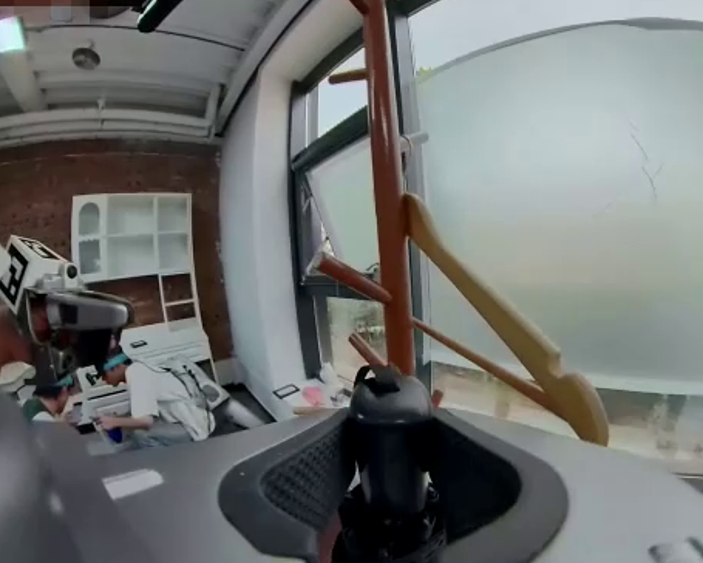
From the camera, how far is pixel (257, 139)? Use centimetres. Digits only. 139.5
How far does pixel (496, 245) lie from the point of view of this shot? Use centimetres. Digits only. 69.8
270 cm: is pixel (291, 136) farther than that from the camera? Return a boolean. False
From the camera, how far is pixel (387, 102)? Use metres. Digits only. 0.186
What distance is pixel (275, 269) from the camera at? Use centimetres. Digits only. 152.0
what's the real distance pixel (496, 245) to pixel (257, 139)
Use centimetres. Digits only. 153.9
